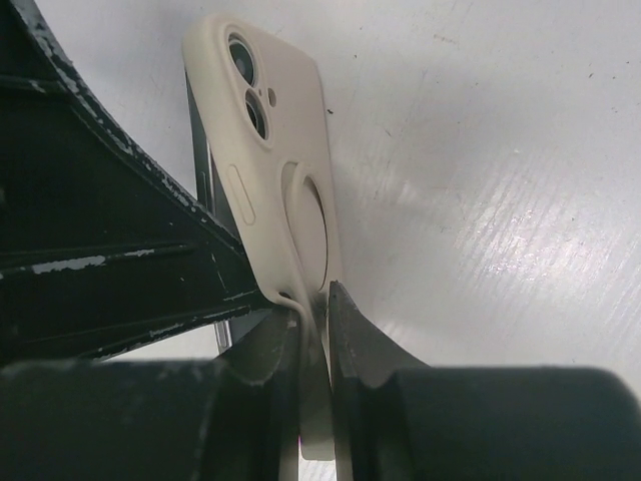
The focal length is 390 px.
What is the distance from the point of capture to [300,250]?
0.446 ft

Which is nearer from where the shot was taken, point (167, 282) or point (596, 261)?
point (167, 282)

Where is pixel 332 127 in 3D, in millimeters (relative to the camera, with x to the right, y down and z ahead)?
(5, -54, 179)

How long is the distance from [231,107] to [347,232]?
3.52 inches

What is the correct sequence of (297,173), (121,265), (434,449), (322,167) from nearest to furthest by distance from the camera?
(434,449)
(121,265)
(297,173)
(322,167)

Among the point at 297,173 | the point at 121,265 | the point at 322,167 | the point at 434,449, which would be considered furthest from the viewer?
the point at 322,167

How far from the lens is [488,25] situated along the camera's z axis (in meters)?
0.15

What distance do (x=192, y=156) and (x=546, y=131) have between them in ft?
0.54

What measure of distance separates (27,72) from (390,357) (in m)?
0.10

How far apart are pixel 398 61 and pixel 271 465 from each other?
0.523ft

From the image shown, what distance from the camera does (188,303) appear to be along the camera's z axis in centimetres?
12.2

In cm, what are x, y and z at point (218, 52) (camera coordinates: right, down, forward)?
(-2.9, -5.4, 10.8)

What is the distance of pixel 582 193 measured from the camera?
155 millimetres

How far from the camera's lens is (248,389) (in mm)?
42

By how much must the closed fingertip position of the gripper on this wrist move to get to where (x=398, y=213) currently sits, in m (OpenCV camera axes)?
(0.036, -0.032, 0.028)

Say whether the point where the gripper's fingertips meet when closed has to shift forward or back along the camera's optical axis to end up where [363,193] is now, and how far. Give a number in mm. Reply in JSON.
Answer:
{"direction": "forward", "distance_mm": 31}

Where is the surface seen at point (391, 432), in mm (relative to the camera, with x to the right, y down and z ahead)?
(7, 20, 41)

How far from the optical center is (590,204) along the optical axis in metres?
0.15

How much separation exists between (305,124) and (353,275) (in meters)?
0.07

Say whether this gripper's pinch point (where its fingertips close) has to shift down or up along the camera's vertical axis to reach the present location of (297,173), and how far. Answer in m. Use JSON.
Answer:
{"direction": "up", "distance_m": 0.044}

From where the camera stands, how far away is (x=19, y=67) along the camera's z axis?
85 mm

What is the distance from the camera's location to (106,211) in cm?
10.2

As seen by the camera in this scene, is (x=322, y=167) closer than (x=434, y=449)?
No

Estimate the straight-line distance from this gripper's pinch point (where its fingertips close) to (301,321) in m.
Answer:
0.03

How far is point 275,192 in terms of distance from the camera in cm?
12.3

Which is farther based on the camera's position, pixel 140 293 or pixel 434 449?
pixel 140 293

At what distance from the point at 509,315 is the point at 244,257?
4.60 inches
